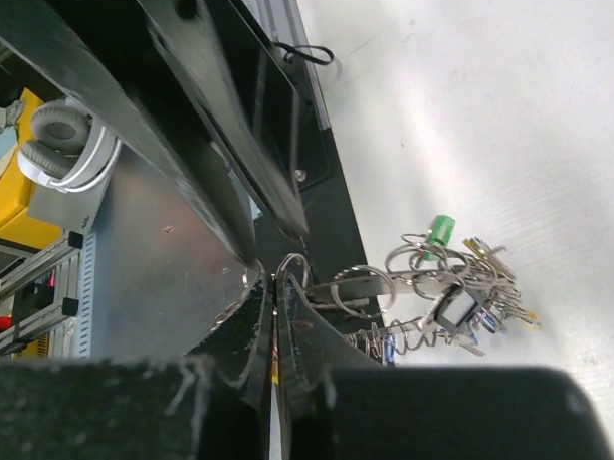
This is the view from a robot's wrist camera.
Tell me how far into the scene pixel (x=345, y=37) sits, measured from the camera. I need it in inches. 20.9 in
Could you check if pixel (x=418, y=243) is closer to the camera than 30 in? yes
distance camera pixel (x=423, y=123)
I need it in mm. 434 mm
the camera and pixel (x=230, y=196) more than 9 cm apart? yes
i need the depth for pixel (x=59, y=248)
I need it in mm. 730 mm
